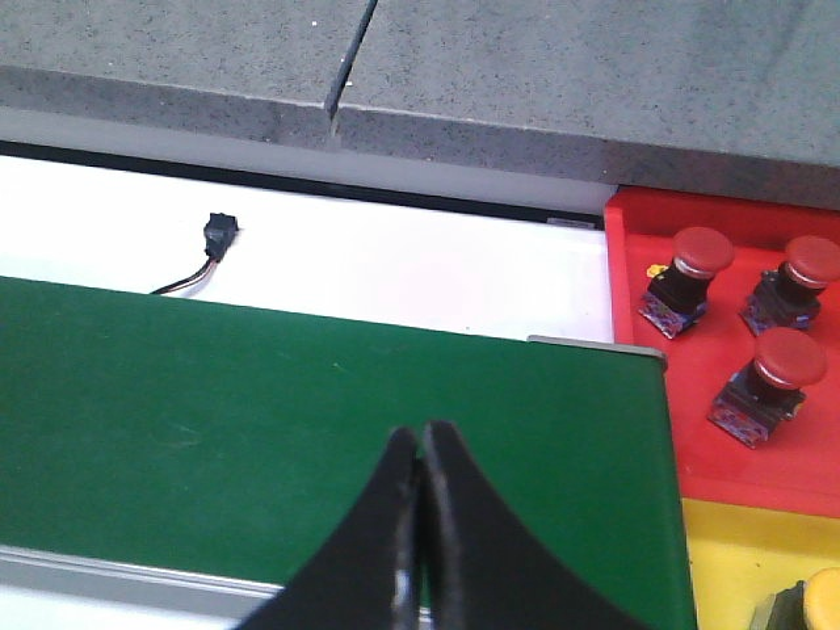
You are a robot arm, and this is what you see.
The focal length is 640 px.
Distance of the yellow cap from the gripper fingertips in cm? Leave out the unit. 21
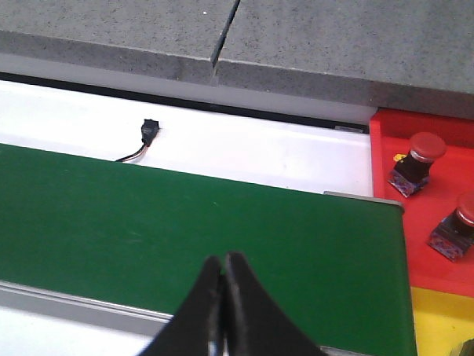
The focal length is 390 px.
Distance of the red button @ (x=428, y=144) from the gripper fingertips in cm? Leave out the unit. 38
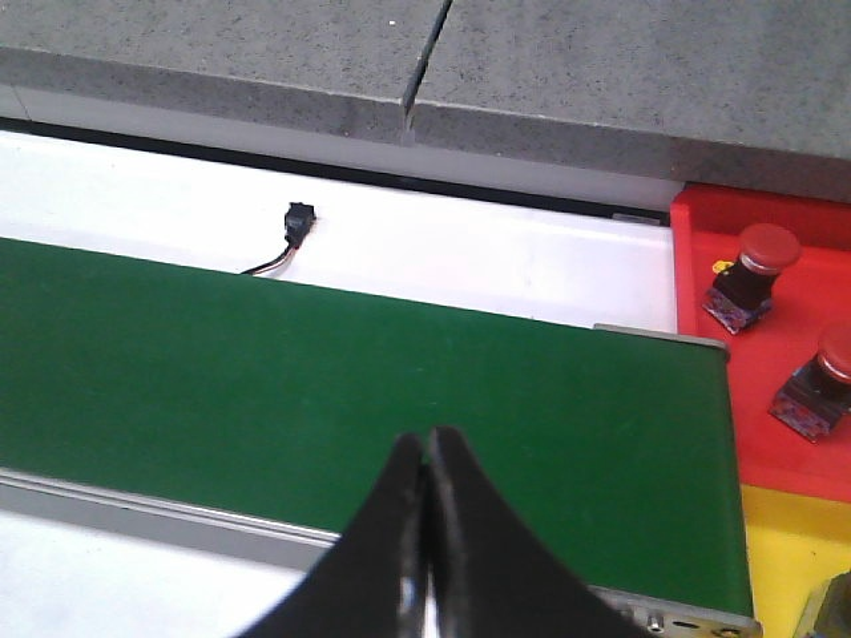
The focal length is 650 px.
Distance of the red button @ (x=769, y=245) from the gripper fingertips in cm? Leave out the unit. 39
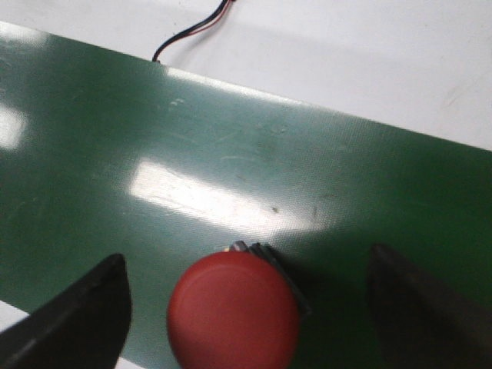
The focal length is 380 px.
Distance of the red button from the gripper fingertips in cm? Leave out the unit. 2
